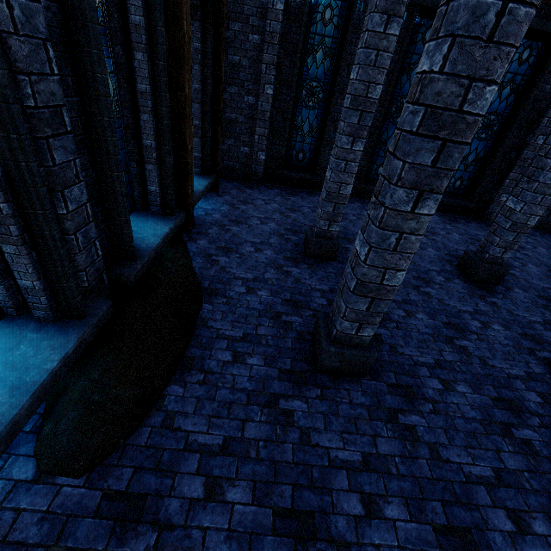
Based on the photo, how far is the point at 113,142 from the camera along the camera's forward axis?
3227 mm

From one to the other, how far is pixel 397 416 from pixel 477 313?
3.42m

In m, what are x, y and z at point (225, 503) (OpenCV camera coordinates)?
(-0.45, 2.05, 2.48)

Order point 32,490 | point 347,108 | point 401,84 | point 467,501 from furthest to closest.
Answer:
point 401,84
point 347,108
point 467,501
point 32,490

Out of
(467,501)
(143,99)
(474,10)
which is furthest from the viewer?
(143,99)

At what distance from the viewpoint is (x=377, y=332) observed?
4.62 m

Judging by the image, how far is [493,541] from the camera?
2.55m

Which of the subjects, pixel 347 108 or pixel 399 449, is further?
pixel 347 108

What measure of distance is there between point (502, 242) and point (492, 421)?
418 cm

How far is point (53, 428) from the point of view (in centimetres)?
269

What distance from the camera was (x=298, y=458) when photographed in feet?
9.41

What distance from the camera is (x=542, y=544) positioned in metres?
2.59

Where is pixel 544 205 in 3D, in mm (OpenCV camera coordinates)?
(5390, -1406, 5520)

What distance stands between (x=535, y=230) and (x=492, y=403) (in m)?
10.6

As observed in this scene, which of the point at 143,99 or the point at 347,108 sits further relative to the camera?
the point at 347,108

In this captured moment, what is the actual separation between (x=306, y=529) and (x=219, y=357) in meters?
2.01

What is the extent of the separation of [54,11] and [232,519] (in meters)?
4.79

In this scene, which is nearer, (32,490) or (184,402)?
(32,490)

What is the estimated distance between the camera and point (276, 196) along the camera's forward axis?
30.8ft

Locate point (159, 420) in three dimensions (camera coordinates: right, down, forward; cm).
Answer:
(-125, 156, 296)

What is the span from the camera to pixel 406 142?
2.29 metres

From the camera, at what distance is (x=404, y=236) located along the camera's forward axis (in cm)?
267

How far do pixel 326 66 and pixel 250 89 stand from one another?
8.06ft
